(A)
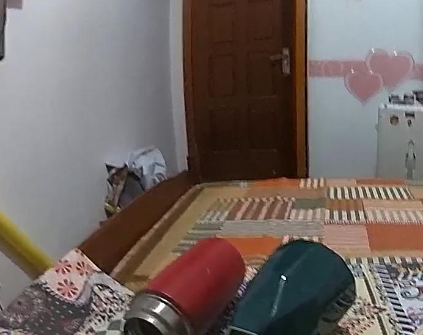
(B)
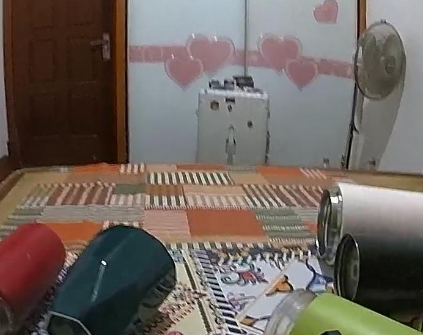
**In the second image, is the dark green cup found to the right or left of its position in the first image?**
Left

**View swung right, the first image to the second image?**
Yes

